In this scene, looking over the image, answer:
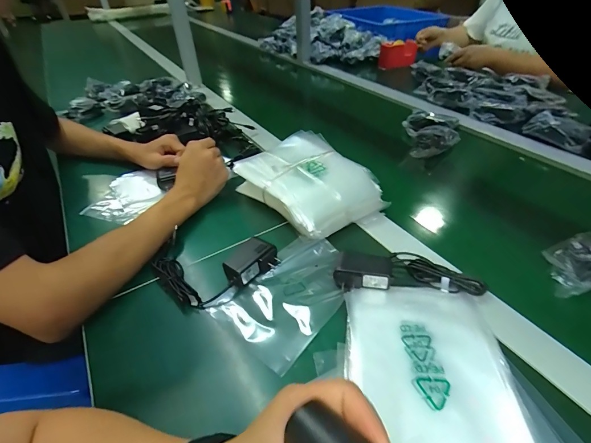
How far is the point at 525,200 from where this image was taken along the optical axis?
706 millimetres

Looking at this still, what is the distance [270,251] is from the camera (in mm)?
448

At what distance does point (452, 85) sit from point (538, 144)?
13.07 inches

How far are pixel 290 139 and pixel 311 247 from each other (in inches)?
9.50

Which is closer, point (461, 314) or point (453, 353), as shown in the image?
point (453, 353)

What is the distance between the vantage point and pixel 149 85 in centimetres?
102.4

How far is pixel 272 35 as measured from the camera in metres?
1.487

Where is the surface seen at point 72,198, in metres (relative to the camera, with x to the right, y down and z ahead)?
(-0.460, -0.047, 0.661)

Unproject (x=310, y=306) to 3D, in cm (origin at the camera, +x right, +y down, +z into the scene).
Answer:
(1.9, 10.6, 40.1)

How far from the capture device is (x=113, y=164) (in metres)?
0.680

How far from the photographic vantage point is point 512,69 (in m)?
1.085

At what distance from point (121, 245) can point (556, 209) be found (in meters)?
0.822

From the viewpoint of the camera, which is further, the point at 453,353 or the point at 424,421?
the point at 453,353

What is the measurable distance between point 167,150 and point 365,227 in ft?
1.345

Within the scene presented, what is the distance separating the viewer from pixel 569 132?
0.687m

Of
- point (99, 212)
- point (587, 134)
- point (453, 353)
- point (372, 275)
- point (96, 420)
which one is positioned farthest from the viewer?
point (587, 134)

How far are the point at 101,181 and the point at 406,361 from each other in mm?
644

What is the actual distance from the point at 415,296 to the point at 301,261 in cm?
15.6

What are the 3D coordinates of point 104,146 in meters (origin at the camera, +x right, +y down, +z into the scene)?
(-0.402, -0.157, 0.674)

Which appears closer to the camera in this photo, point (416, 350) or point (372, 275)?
point (416, 350)

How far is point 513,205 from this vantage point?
72.0 centimetres

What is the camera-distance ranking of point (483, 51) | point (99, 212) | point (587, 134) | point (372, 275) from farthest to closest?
point (483, 51)
point (587, 134)
point (99, 212)
point (372, 275)

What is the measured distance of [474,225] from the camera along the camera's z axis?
76.6 centimetres
